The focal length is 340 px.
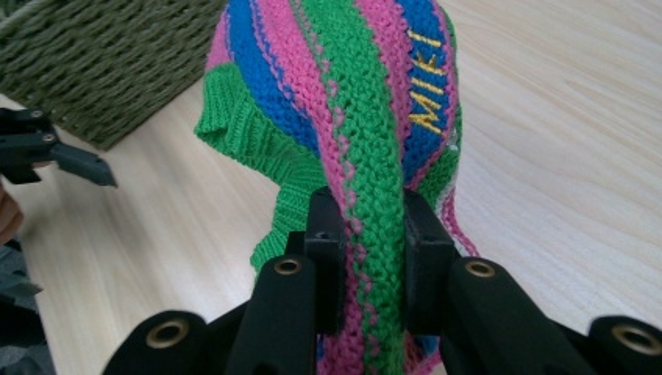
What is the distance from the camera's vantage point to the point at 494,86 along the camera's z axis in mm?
256

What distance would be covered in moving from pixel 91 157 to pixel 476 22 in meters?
0.313

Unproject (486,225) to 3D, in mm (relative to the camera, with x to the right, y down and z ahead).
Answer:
(101, 25, 219)

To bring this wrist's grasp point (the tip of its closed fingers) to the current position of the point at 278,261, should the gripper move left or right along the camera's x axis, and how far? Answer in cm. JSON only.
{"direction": "left", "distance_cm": 1.9}

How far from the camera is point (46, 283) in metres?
0.289

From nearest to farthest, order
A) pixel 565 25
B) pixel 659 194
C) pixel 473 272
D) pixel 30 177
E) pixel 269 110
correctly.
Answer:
pixel 473 272
pixel 269 110
pixel 659 194
pixel 30 177
pixel 565 25

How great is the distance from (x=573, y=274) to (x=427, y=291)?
0.572ft

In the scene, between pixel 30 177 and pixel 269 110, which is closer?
pixel 269 110

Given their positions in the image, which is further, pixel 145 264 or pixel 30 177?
pixel 145 264

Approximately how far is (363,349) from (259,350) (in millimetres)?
36

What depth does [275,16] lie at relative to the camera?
9.4 centimetres

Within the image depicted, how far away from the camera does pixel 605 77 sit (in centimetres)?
23.7

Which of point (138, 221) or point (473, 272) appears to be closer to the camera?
point (473, 272)

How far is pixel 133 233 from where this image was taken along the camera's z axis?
0.286 meters

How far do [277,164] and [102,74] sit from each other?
0.852 feet

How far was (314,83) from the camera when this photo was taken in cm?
8.5

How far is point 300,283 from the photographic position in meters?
0.063

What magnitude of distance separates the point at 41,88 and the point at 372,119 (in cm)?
31.1

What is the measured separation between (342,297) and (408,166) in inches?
1.66

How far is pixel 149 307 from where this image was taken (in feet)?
0.840

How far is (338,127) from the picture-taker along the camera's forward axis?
0.269 ft

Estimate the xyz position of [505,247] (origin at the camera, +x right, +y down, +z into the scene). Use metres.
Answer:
(0.109, 0.038, 0.211)

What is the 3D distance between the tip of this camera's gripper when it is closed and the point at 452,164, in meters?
0.034

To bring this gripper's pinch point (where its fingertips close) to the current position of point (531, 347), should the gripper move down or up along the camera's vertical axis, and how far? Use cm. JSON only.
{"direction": "down", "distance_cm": 1.7}

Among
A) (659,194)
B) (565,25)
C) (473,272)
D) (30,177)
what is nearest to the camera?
(473,272)

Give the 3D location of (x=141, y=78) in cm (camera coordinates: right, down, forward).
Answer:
(-17.2, -9.9, 30.8)

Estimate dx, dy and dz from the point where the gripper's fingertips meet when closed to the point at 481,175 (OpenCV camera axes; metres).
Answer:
(0.095, -0.014, 0.120)
